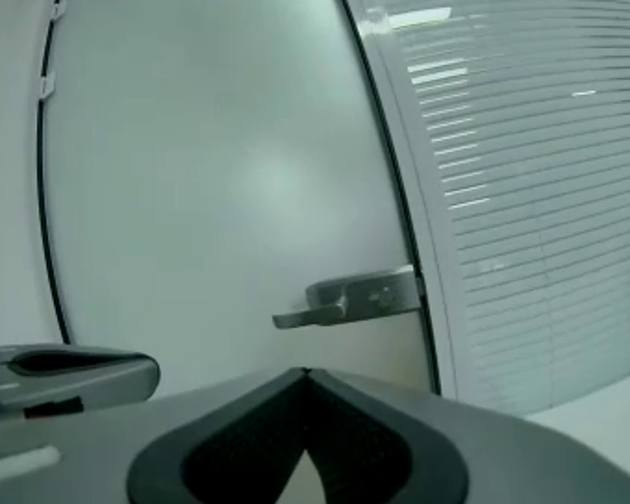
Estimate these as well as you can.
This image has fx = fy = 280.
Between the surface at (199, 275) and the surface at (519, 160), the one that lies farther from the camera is the surface at (199, 275).
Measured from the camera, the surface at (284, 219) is forty-five centimetres away.
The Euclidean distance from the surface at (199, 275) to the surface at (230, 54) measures forty-two centimetres.
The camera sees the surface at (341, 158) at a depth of forty-two centimetres.
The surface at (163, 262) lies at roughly fifty centimetres from the camera.
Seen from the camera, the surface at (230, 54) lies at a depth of forty-four centimetres.
